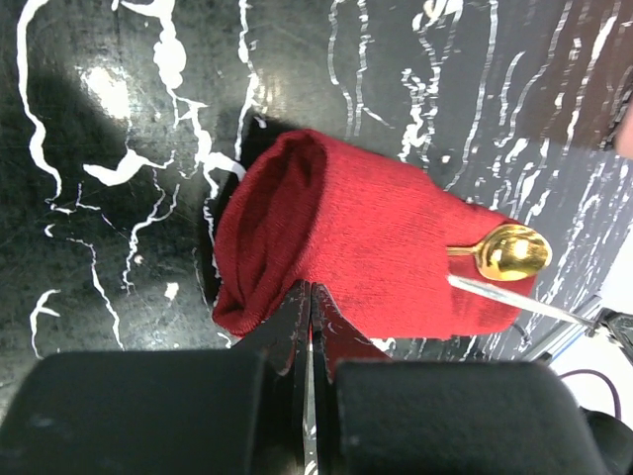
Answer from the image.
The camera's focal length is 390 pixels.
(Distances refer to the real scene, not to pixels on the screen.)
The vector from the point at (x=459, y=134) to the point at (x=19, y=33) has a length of 19 centimeters.
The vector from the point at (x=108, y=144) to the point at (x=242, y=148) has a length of 4 centimeters.
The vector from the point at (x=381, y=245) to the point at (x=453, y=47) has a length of 10 centimeters.
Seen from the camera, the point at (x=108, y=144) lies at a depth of 11 centimeters.
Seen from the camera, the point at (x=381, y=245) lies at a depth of 17 centimeters.
